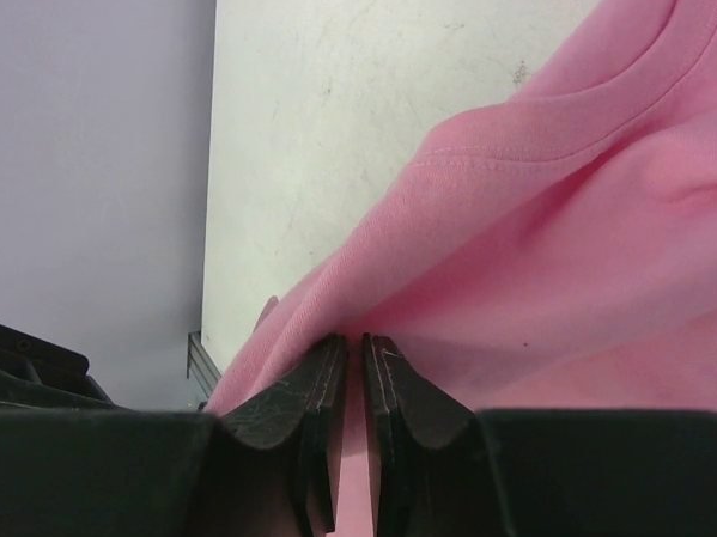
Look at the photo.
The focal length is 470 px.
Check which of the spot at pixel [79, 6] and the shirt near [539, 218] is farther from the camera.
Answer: spot at pixel [79, 6]
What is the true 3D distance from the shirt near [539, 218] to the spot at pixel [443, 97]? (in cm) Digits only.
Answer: 15.5
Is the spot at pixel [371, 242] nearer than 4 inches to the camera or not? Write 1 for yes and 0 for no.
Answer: 0
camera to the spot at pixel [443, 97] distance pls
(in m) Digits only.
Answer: 0.293
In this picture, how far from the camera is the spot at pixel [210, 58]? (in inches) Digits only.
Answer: 25.0
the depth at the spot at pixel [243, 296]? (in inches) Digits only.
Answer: 23.3
